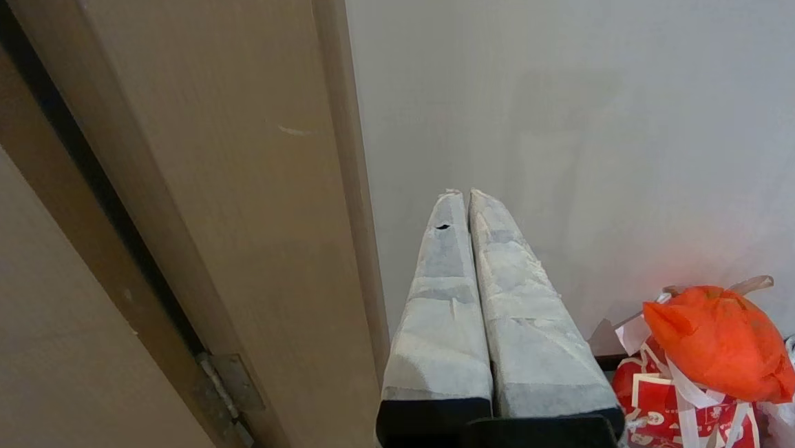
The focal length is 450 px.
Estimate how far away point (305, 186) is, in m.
0.452
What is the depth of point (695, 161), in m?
0.665
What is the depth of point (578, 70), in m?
0.563
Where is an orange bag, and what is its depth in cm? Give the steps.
Pixel: (718, 337)
Endpoints: (666, 352), (782, 338)
Apparent size = sqrt((782 - 666)^2 + (352 - 338)^2) = 117 px
Actual size: about 18.7 cm
Depth = focal length * actual size / apparent size = 450 * 18.7 / 117 = 71.9 cm
